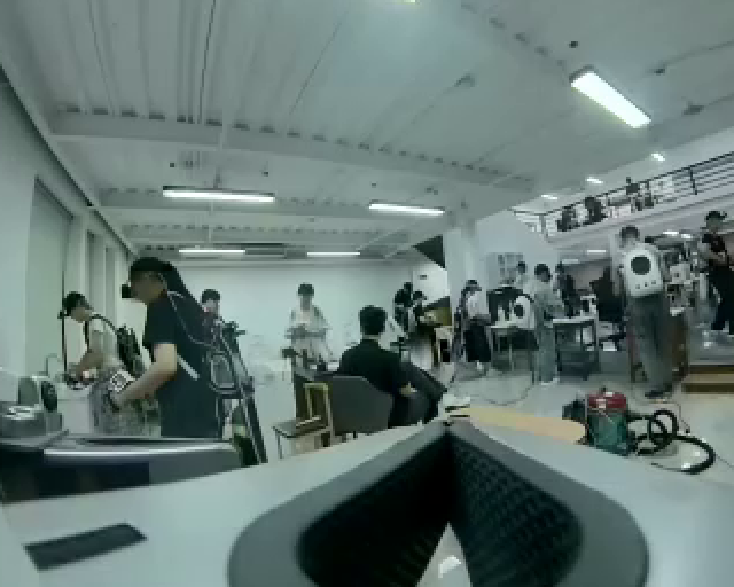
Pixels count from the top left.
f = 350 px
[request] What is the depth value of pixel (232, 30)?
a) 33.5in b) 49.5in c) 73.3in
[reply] c
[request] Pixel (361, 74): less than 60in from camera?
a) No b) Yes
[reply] a
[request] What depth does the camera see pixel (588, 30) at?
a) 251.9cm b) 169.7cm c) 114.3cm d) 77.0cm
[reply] b
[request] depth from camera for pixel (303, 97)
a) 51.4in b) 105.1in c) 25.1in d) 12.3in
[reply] b
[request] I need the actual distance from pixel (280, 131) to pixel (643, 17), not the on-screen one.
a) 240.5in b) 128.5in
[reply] b
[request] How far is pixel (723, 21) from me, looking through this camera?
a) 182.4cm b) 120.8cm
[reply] b
